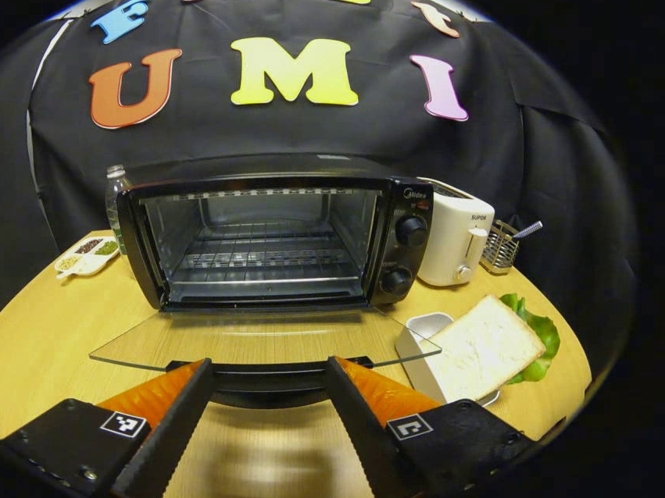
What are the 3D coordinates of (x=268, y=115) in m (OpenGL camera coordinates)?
(-0.134, 0.375, -0.514)

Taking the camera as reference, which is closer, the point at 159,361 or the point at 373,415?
the point at 373,415

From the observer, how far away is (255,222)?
441 mm

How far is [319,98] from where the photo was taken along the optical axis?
52.4 cm

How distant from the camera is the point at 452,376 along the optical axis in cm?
19.3

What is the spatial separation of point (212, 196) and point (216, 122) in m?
0.44

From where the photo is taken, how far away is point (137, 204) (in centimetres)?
18.6

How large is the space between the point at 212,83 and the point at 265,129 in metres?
0.21

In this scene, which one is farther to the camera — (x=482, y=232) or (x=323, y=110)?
(x=323, y=110)

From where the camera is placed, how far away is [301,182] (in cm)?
21.8

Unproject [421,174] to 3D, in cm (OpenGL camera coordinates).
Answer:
(27.1, 24.6, -67.4)

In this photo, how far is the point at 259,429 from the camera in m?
0.16

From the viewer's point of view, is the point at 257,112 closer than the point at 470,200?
No

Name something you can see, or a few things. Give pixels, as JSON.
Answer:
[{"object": "electric oven", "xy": [267, 240]}]

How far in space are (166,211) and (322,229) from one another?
0.858 feet

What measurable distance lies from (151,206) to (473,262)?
460mm

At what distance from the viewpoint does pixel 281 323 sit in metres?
0.29

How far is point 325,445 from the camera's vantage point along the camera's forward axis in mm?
154
